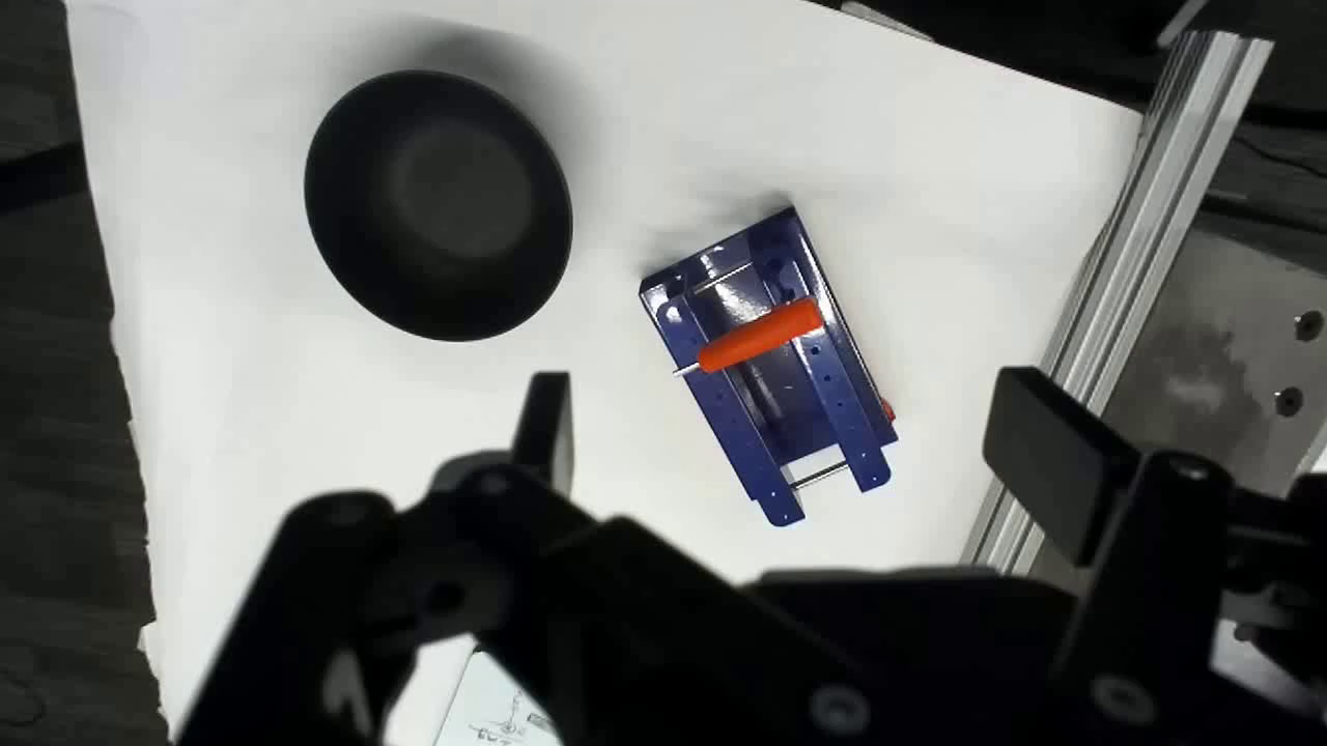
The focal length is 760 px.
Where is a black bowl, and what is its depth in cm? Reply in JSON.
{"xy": [446, 207], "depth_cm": 57.3}
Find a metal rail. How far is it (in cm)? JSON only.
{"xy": [1150, 219], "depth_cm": 53.0}
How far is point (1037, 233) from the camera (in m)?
0.549
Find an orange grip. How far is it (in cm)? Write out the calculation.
Pixel: (759, 334)
Edge pixels: (696, 364), (819, 308)
Size in the image = sqrt((819 - 696)**2 + (364 - 308)**2) = 135 px
Physical size ~ 9.2 cm
Depth = focal length * physical size / size in the image = 760 * 9.2 / 135 = 51.8 cm
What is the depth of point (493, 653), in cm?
11.3
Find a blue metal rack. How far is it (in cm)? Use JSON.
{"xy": [725, 414], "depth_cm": 55.9}
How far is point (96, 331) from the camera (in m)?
1.525
